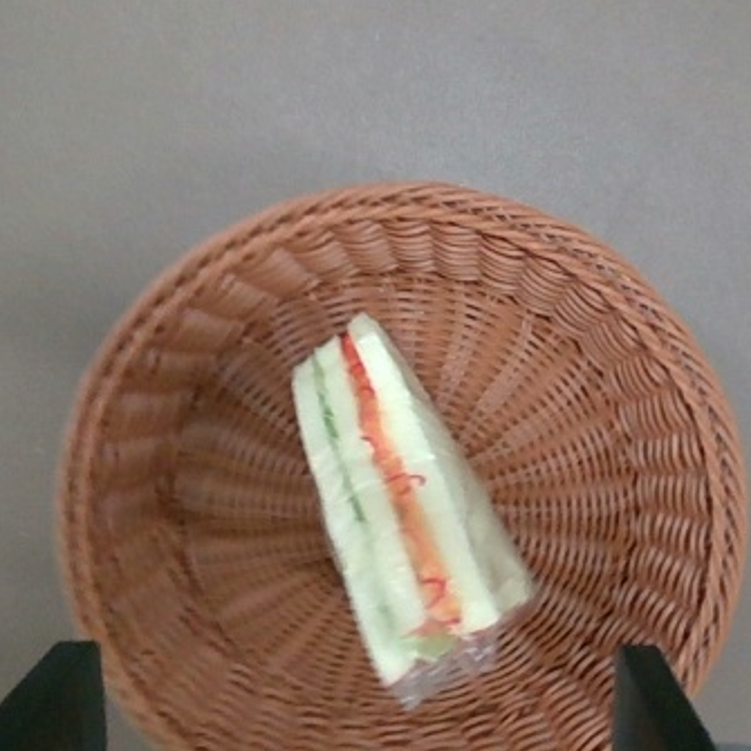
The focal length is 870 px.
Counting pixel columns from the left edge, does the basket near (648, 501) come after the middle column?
yes
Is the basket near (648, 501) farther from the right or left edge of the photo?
left
